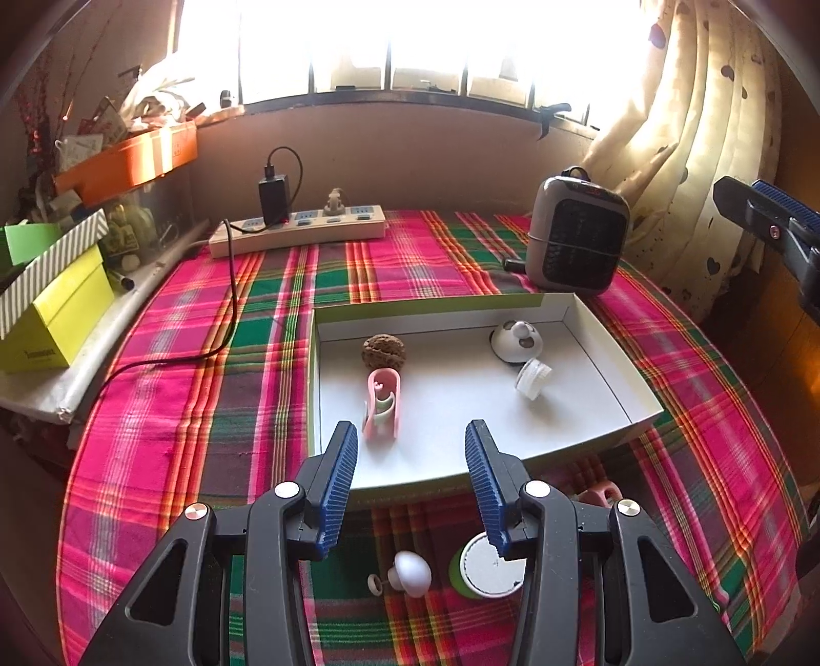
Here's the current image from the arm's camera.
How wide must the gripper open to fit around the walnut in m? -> 0.030 m
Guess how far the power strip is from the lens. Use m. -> 0.380 m
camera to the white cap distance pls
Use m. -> 0.202 m
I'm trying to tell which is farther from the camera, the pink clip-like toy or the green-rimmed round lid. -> The pink clip-like toy
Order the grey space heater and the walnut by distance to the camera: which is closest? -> The walnut
